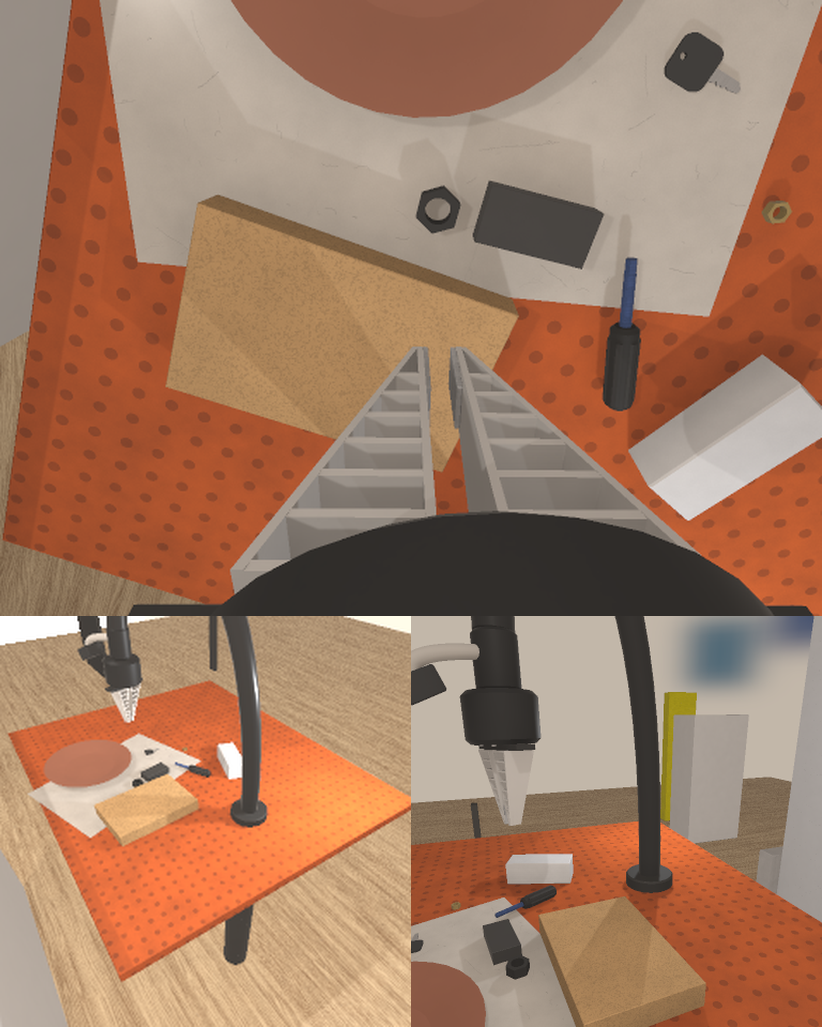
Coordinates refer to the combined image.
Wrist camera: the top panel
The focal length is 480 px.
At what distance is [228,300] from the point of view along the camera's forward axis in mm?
318

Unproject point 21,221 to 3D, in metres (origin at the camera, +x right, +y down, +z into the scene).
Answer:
(-0.493, -0.110, 0.618)

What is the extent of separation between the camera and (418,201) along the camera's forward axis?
32.0cm

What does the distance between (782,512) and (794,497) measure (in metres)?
0.018

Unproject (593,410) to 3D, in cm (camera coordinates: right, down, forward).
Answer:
(14.2, 8.0, 37.7)

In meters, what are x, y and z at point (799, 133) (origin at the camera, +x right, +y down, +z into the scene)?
(0.237, -0.107, 0.295)

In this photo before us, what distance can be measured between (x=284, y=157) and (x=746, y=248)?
312 millimetres

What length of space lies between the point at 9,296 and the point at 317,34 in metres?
0.631

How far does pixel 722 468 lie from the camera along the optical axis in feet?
1.120

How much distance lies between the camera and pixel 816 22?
0.272m

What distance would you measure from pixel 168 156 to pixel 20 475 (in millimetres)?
329

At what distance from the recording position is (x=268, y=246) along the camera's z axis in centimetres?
30.3

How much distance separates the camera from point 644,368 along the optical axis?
14.22 inches

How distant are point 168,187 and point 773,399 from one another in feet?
1.401

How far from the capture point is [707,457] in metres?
0.338

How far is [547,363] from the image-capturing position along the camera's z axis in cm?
36.3

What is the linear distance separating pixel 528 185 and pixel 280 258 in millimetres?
165

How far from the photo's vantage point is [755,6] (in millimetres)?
270
